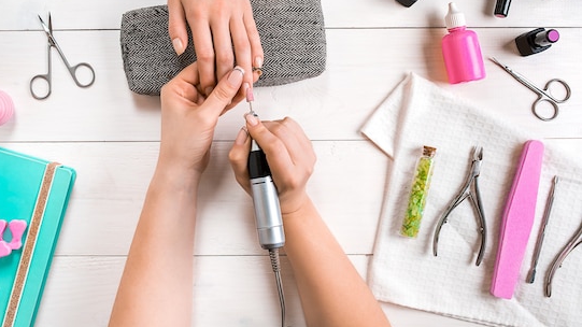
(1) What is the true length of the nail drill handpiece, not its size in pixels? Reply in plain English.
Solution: 16.3 cm or so.
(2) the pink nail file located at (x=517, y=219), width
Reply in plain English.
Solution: 3.4 cm, roughly.
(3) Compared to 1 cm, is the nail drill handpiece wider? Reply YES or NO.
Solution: YES
